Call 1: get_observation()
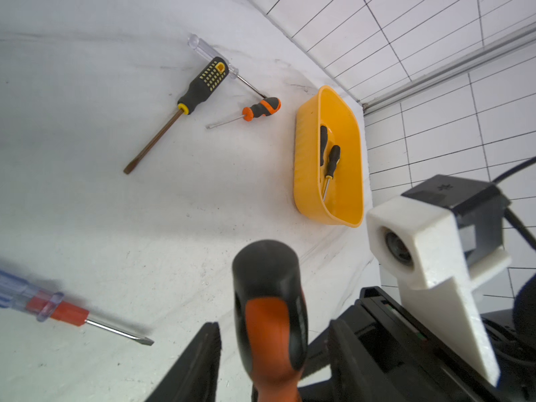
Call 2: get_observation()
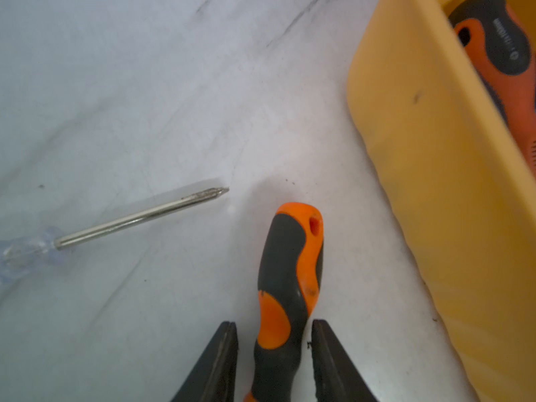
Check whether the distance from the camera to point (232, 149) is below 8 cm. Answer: No
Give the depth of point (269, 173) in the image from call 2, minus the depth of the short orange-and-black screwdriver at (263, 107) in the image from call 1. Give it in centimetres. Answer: -24.9 cm
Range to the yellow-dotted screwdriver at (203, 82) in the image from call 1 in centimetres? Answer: 28.1 cm
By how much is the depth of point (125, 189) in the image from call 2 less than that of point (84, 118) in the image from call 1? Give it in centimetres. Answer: 11.0 cm
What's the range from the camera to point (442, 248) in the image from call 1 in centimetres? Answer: 8.6 cm
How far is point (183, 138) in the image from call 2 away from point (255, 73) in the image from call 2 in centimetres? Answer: 4.9 cm
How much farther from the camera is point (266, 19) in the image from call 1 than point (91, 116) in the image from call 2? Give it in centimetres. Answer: 33.2 cm
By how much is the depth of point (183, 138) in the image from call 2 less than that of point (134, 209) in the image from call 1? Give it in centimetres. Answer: 12.1 cm
